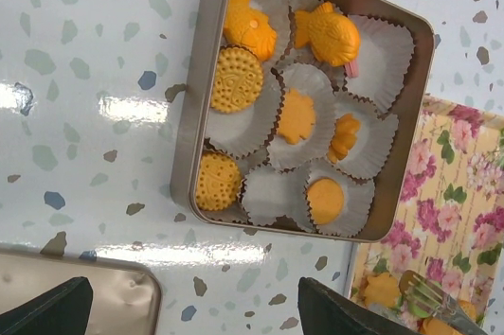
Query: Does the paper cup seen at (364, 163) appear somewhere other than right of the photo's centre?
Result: no
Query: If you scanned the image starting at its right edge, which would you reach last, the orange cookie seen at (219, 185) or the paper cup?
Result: the orange cookie
